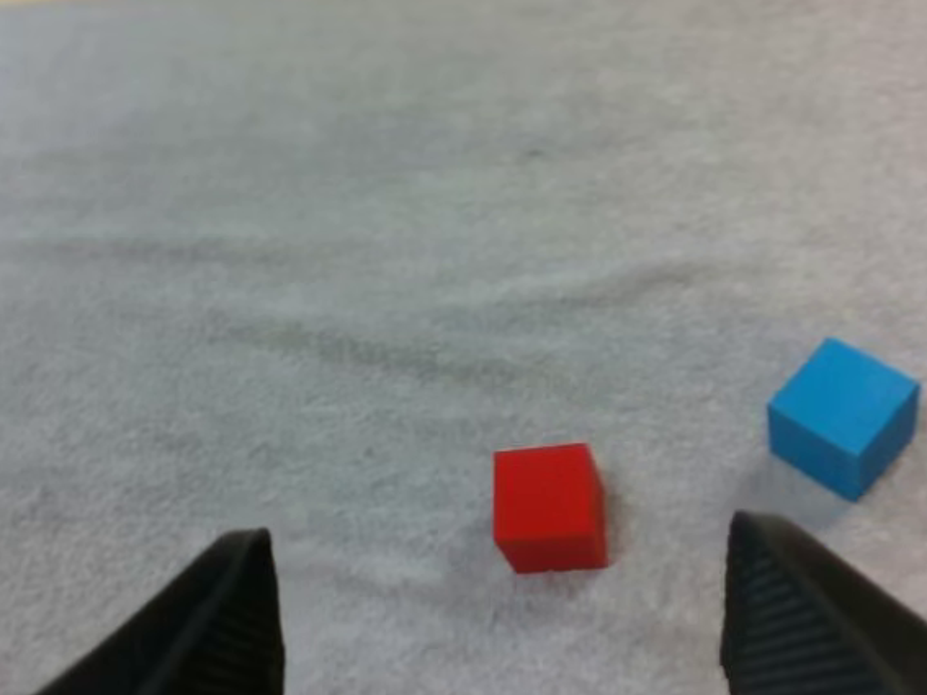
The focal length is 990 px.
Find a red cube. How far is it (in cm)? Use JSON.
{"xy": [550, 496], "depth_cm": 39.1}
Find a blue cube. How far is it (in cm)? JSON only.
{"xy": [844, 414], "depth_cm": 37.7}
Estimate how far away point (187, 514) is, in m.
0.477
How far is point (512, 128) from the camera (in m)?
0.557
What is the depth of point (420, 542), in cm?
43.7
